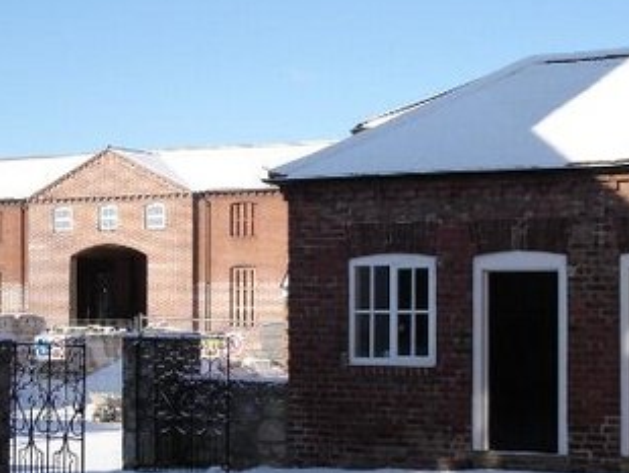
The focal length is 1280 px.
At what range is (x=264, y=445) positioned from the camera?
15634 mm

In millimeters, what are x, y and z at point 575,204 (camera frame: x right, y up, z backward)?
(2863, 357, -14032)

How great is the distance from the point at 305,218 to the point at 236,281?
33.8 metres

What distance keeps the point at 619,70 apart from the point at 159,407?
7301 millimetres

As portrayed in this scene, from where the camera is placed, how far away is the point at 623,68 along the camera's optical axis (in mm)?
16636

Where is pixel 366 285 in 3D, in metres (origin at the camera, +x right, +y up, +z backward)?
(0.61, -0.58, -15.18)

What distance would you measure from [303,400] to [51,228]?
38459mm

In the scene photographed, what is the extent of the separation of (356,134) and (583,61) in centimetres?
323

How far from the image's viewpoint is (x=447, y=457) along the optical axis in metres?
14.6

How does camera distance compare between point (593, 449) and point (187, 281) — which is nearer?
point (593, 449)

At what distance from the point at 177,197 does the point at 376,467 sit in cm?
3523

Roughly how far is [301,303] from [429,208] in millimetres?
1964

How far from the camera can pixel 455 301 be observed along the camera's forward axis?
14564mm

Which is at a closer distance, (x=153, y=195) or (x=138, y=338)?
(x=138, y=338)

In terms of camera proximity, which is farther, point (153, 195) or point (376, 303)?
point (153, 195)

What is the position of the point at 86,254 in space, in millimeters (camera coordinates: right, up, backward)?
(-9328, -751, -52831)

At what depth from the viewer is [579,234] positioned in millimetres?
14008

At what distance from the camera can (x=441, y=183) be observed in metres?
14.7

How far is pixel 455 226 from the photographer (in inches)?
576

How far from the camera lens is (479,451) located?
47.3 feet

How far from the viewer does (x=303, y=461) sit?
15351 millimetres
